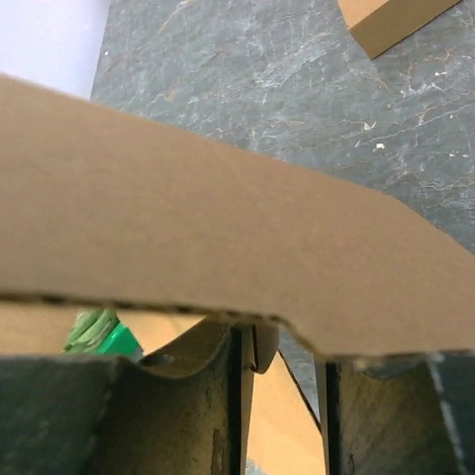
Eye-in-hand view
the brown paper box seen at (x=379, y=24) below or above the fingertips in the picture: above
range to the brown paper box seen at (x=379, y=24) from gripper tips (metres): 0.28
